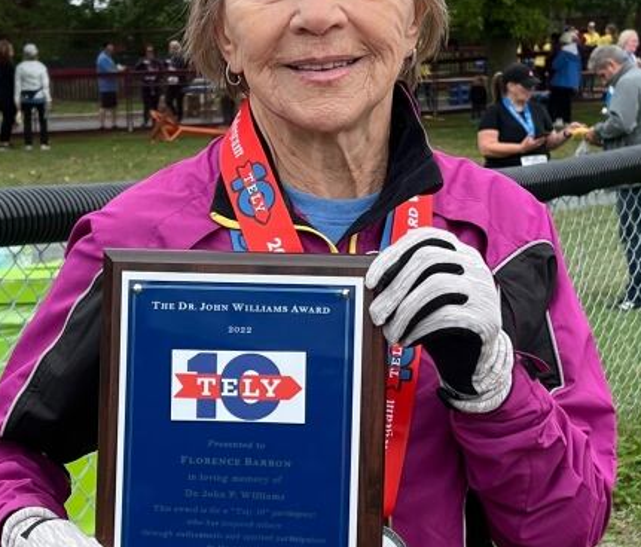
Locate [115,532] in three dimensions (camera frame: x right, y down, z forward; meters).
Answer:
(-0.24, 0.31, 1.65)

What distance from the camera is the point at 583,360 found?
1934mm

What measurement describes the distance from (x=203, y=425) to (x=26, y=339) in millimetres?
335

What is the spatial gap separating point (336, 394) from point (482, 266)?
0.23 metres

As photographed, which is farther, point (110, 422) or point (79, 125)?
point (79, 125)

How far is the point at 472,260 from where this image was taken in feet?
5.24

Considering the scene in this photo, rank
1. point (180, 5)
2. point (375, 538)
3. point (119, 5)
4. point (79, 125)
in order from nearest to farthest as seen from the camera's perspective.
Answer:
point (375, 538), point (180, 5), point (79, 125), point (119, 5)

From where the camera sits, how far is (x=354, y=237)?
1850 mm

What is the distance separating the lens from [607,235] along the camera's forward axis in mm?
6953

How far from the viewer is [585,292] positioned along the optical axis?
277 inches

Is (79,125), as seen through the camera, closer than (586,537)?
No

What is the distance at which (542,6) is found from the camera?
29684 mm

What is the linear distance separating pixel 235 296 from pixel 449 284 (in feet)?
0.85

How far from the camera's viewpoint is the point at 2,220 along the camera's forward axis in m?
3.03

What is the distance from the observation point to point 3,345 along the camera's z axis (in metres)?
3.56

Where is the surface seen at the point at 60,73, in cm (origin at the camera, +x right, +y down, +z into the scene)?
(-625, -479, 3253)

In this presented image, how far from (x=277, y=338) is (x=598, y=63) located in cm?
1014

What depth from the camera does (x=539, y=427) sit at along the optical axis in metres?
1.71

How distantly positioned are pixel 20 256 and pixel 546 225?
6.43ft

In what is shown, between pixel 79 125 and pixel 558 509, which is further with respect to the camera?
pixel 79 125

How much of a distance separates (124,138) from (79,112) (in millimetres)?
4244

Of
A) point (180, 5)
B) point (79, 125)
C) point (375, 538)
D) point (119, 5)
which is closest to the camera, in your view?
point (375, 538)

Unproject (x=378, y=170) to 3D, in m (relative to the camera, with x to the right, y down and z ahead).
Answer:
(0.08, -0.15, 1.96)
